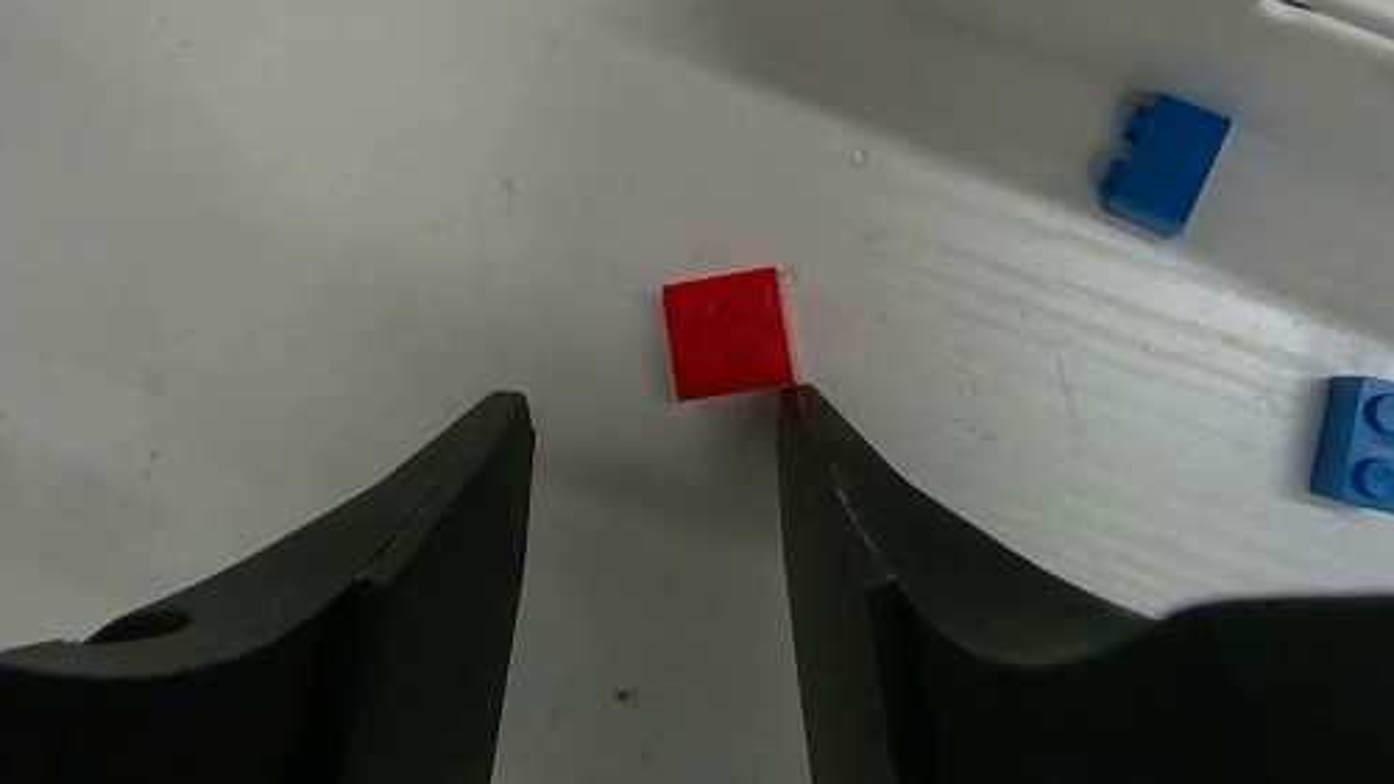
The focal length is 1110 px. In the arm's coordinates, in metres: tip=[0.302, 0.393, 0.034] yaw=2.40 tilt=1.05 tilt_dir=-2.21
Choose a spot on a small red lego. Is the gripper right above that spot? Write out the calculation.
Small red lego: pixel (726, 319)
Going straight down, the gripper lands at: (660, 413)
Offset right in the image: about 0.010 m
Offset up in the image: about 0.012 m
Image right, in the arm's axes = (cos(yaw), sin(yaw)) = (cos(2.40), sin(2.40)) = (-0.737, 0.675)
Image up, in the arm's axes = (-sin(yaw), cos(yaw)) = (-0.675, -0.737)
Move = offset right * image right + offset up * image up = 0.010 * (-0.737, 0.675) + 0.012 * (-0.675, -0.737) = (-0.015, -0.002) m
Goal = tip + move = (0.302, 0.393) + (-0.015, -0.002) = (0.287, 0.391) m
Distance to move = sqrt((-0.015)^2 + (-0.002)^2) = 0.015 m
Lined up (within 0.02 m)? 0.015 < 0.02, so yes
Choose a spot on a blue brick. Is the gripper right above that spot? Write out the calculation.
Blue brick: pixel (1370, 436)
Going straight down, the gripper lands at: (660, 413)
Offset right in the image: about 0.089 m
Offset up in the image: about -0.005 m
Image right, in the arm's axes = (cos(yaw), sin(yaw)) = (cos(2.40), sin(2.40)) = (-0.737, 0.675)
Image up, in the arm's axes = (-sin(yaw), cos(yaw)) = (-0.675, -0.737)
Move = offset right * image right + offset up * image up = 0.089 * (-0.737, 0.675) + (-0.005) * (-0.675, -0.737) = (-0.062, 0.064) m
Goal = tip + move = (0.302, 0.393) + (-0.062, 0.064) = (0.240, 0.457) m
Distance to move = sqrt((-0.062)^2 + 0.064^2) = 0.089 m
Lined up (within 0.02 m)? 0.089 >= 0.02, so no
